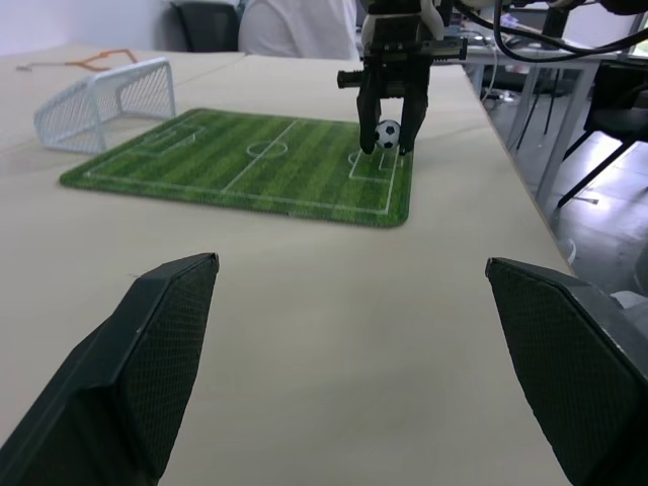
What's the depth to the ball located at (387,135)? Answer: 31.5cm.
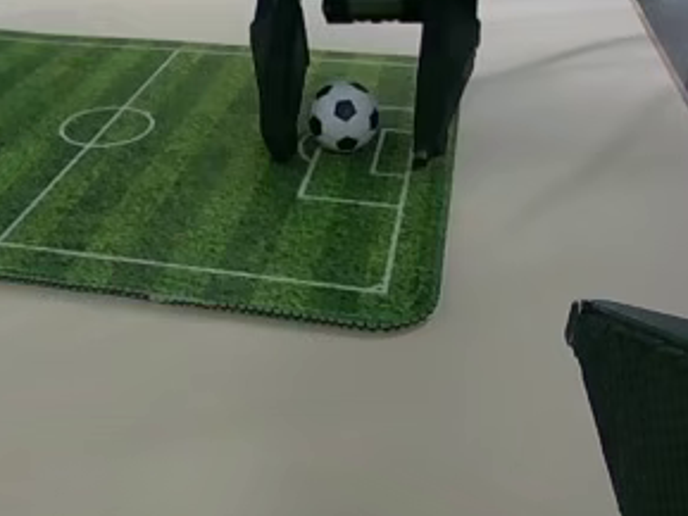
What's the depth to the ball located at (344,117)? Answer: 31.3cm.
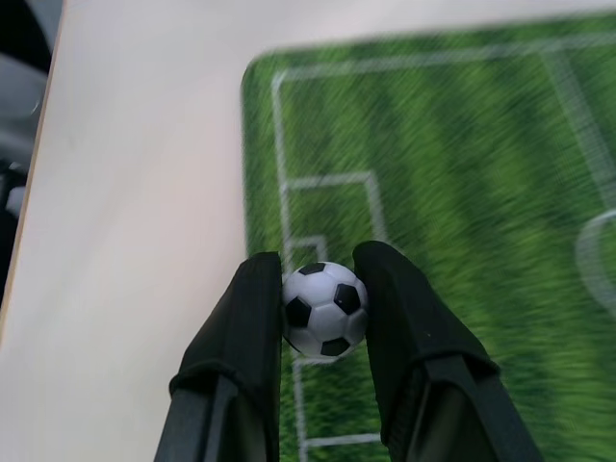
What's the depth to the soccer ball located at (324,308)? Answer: 8.0cm.
